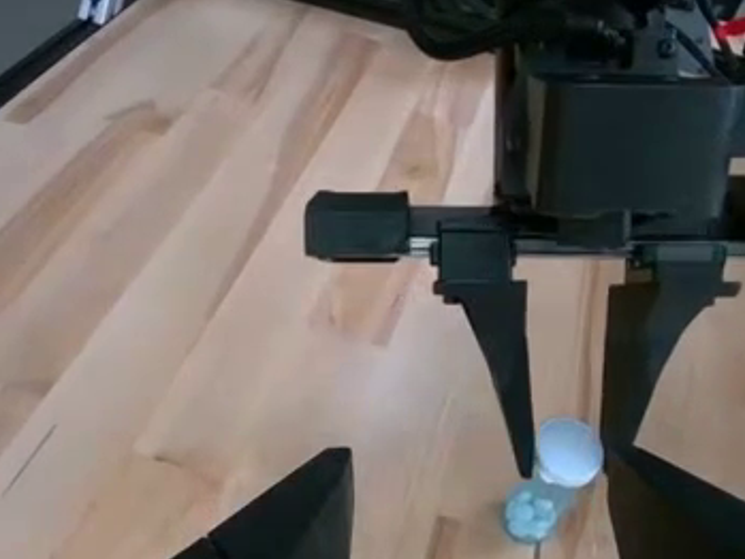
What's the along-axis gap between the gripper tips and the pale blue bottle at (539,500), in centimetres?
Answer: 14.5 centimetres
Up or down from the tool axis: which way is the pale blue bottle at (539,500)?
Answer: down
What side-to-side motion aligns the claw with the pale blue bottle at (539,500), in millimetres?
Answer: 30 millimetres to the right
